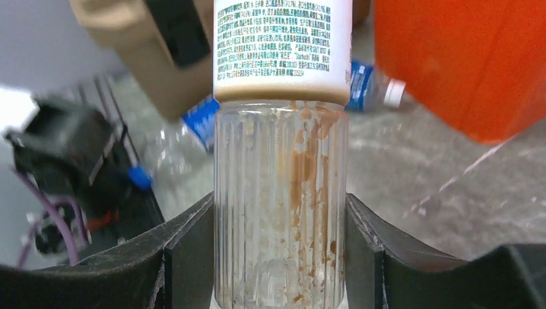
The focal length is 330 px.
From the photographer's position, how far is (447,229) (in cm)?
34.1

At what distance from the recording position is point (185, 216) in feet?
0.369

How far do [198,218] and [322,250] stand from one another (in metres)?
0.043

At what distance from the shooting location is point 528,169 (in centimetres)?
36.4

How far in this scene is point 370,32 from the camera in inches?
22.90

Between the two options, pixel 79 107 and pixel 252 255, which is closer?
pixel 252 255

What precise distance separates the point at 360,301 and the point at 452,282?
62 mm

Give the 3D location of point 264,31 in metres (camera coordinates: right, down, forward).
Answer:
(-0.003, -0.039, 0.107)

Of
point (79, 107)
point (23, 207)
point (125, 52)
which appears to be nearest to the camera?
point (79, 107)

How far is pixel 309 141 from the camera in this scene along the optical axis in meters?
0.109

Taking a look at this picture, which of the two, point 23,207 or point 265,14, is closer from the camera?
point 265,14

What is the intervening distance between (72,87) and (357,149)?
1.757 feet

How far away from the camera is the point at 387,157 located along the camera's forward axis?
41.2 centimetres

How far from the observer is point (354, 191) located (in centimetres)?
39.1

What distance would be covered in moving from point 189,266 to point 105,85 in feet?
2.018

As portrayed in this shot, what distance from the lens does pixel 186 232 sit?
0.322ft

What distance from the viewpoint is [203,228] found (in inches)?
4.49

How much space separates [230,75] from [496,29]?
0.996ft

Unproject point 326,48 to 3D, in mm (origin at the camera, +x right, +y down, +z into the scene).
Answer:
(18, -35, 109)

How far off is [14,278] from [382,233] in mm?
81

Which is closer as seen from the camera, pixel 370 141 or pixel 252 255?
pixel 252 255

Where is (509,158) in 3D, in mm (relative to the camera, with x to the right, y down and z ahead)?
(286, 5, 377)

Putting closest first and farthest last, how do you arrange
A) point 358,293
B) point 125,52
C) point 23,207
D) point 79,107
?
point 358,293
point 79,107
point 125,52
point 23,207
